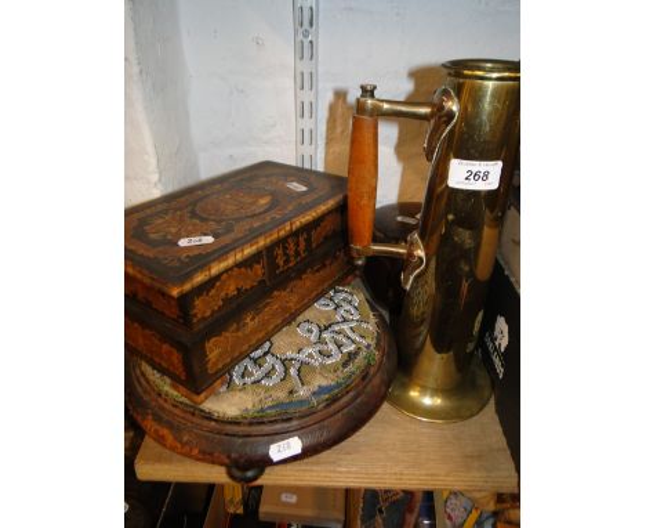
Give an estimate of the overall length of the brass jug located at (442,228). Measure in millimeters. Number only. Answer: 325
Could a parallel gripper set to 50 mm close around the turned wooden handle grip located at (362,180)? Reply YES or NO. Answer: YES
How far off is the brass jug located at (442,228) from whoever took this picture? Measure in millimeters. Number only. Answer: 483
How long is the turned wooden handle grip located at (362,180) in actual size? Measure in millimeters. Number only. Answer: 120
